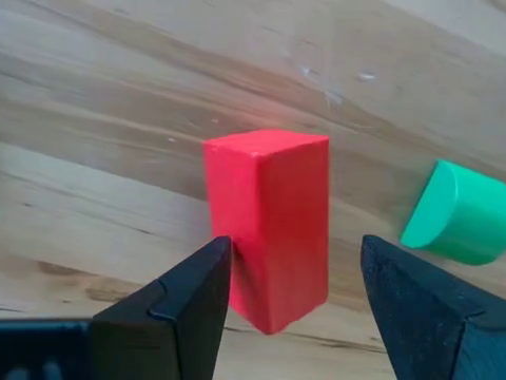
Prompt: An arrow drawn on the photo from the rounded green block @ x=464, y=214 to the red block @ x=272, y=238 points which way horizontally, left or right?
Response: left

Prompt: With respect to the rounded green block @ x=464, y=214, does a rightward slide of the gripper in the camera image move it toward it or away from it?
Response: toward it

